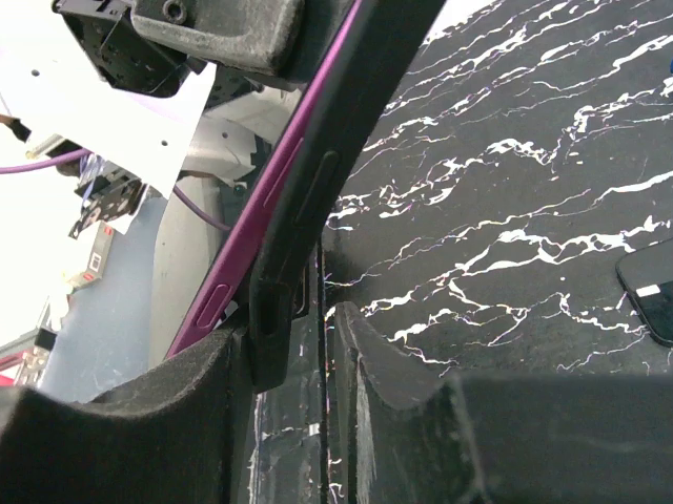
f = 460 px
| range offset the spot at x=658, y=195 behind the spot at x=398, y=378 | 261 mm |
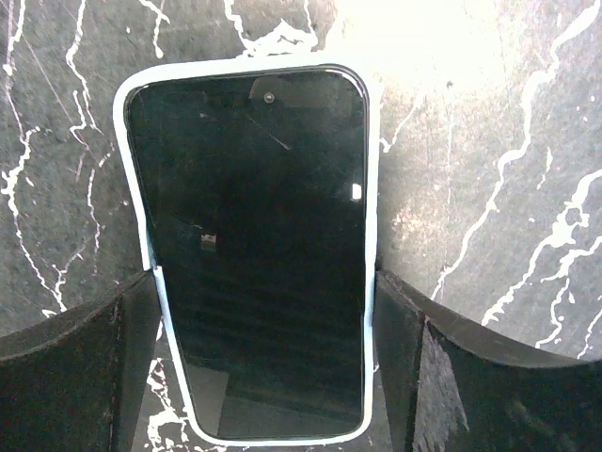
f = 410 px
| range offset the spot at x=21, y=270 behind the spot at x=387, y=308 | 28 mm |
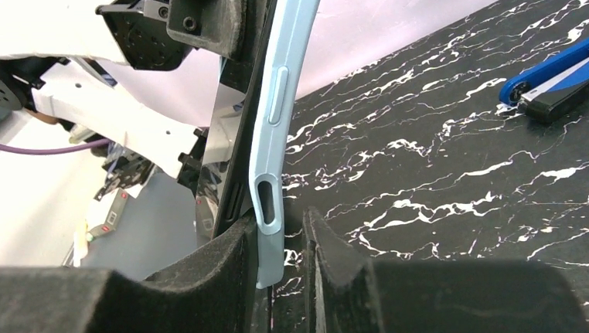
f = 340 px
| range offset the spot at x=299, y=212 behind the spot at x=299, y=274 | 73 mm |
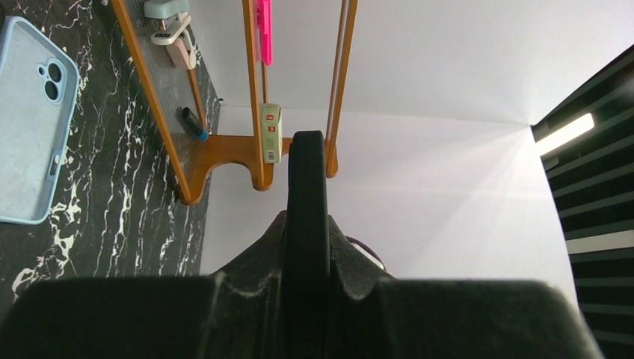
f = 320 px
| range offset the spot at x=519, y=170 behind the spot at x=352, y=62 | 180 mm |
